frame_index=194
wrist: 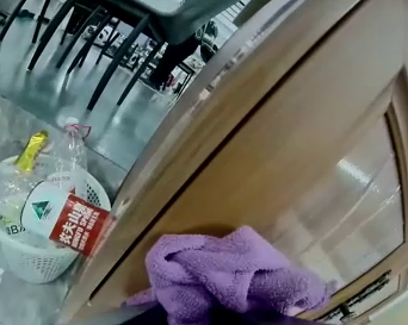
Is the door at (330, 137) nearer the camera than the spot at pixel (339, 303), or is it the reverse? It's the door at (330, 137).
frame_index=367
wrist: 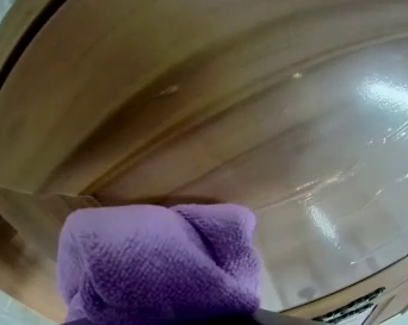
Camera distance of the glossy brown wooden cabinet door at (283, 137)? Depth: 0.078 m.
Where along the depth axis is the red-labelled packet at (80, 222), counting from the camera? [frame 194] Approximately 0.219 m.
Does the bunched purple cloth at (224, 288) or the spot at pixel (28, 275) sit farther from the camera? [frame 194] The spot at pixel (28, 275) is further.
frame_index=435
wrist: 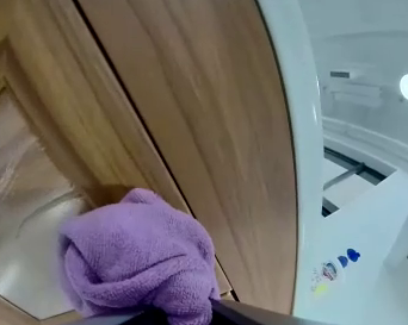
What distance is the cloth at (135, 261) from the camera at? Approximately 0.071 m.
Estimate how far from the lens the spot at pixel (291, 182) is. 0.114 m.
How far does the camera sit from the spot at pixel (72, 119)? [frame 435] The spot at pixel (72, 119) sits about 0.071 m away.
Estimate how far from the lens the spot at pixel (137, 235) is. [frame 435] 0.077 m or so.
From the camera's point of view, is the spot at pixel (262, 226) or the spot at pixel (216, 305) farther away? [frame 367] the spot at pixel (262, 226)
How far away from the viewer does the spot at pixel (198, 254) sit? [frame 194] 0.076 m, roughly.
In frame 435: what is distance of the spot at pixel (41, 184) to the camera The spot at pixel (41, 184) sits about 0.080 m away.
